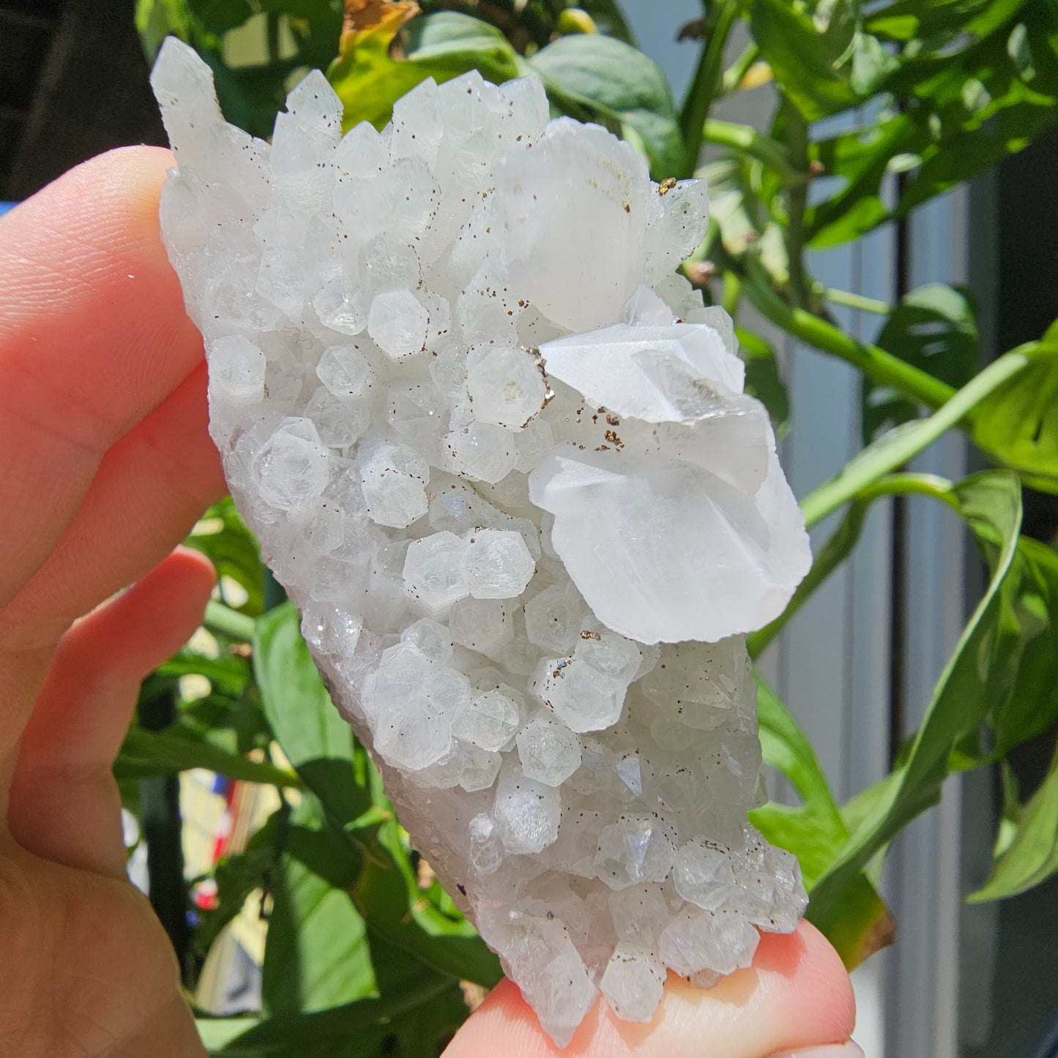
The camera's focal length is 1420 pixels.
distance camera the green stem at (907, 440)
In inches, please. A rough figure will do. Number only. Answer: 10
